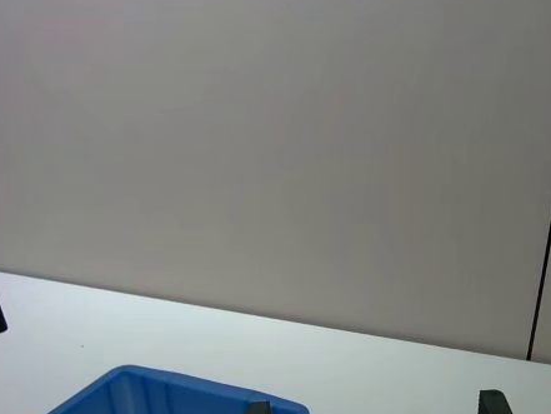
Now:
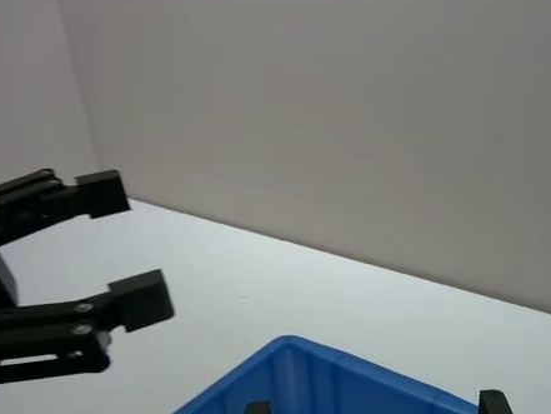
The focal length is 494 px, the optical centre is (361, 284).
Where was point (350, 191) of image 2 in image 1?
[187, 245]
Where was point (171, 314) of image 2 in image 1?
[5, 328]
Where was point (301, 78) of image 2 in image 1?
[135, 147]
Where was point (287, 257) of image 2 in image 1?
[131, 308]
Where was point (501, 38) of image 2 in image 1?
[297, 118]
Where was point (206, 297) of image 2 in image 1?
[47, 351]
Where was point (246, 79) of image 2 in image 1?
[81, 148]
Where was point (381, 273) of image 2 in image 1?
[221, 315]
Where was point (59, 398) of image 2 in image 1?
out of view
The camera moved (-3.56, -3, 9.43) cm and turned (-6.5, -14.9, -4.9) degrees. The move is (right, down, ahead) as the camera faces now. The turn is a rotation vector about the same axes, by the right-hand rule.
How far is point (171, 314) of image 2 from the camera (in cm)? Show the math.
In image 1: (5, 328)
Lens distortion: small
Without the rotation = (5, 328) rotated by (6.5, 14.9, 4.9) degrees = (173, 248)
Disparity in y = 248 − 314 = -66 px
Pixels from centre = 248 − 284 = -36 px
Depth = (focal length × move down − pixels from centre × move ahead) ÷ disparity = (494 × (-3) − (-36) × 9.43) ÷ (-66) = (-1482 − (-339.48)) ÷ (-66) = -1142.52 ÷ (-66) = 17.3 cm
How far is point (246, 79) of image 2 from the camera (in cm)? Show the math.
In image 1: (81, 148)
Lens distortion: small
Without the rotation = (81, 148) rotated by (6.5, 14.9, 4.9) degrees = (238, 86)
Disparity in x = 238 − 246 = -8 px, too small to triangulate
Estimated depth ≈ 59.6 cm
